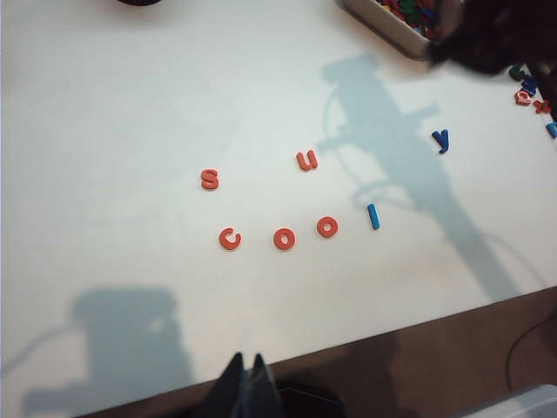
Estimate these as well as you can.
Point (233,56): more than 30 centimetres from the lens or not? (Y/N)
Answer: Y
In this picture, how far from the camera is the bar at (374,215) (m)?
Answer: Around 0.489 metres.
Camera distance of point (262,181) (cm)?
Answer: It's 47.5 centimetres away.
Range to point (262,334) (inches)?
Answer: Point (262,334) sits about 16.6 inches away.
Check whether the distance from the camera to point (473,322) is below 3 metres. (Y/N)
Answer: Y
